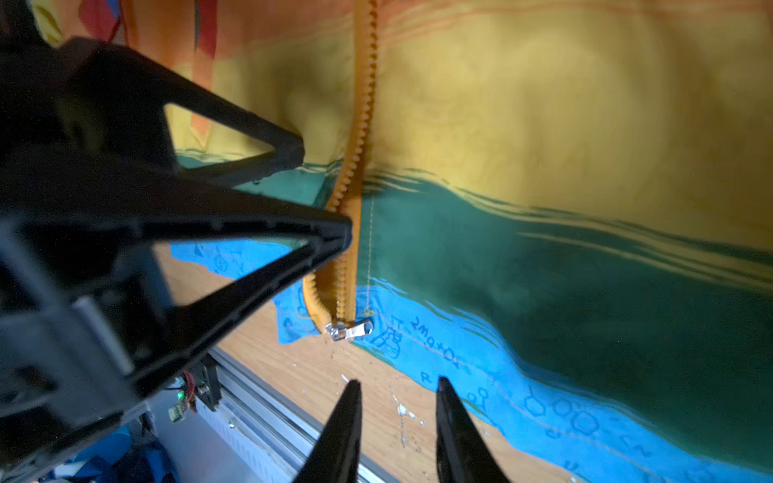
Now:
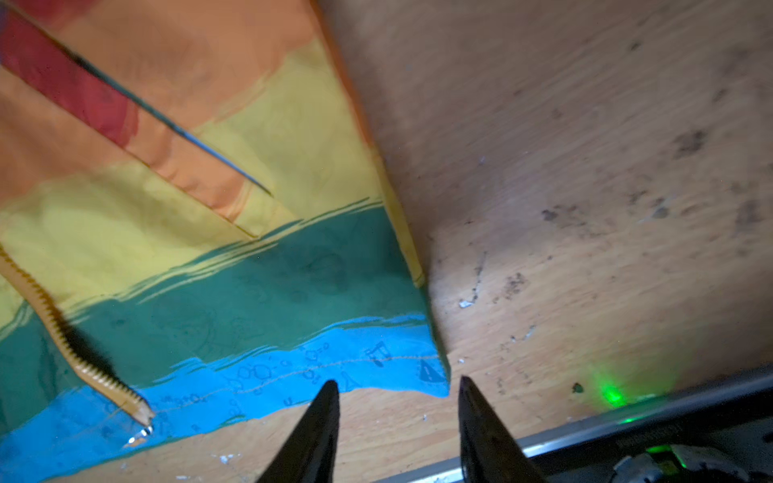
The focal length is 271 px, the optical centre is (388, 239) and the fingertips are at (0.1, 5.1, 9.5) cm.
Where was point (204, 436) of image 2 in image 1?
[400, 378]
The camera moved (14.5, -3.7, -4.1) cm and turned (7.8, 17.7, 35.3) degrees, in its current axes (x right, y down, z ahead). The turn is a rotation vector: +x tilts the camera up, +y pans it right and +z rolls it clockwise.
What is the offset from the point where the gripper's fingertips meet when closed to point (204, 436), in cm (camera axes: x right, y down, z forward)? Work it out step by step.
In image 1: (400, 378)
Lens distortion: small
Without the rotation = (400, 378) rotated by (-7.8, -17.7, -35.3) degrees = (414, 414)
Shift in x = 414 - 204 = 210 px
Pixels from centre = 414 - 388 = 26 px
Depth = (focal length × move right - pixels from centre × move ahead) / shift = (271 × 14.5 - 26 × (-4.1)) / 210 = (3929.5 - (-106.6)) / 210 = 4036.1 / 210 = 19.2 cm
Right of the camera ≈ -13.1 cm
Down from the camera ≈ 13.1 cm
Offset = (right, down, depth) - fingertips = (-13.1, 13.1, 19.2) - (0.1, 5.1, 9.5) = (-13.2, 8.0, 9.7) cm
Would the fingertips close on that exact spot? no
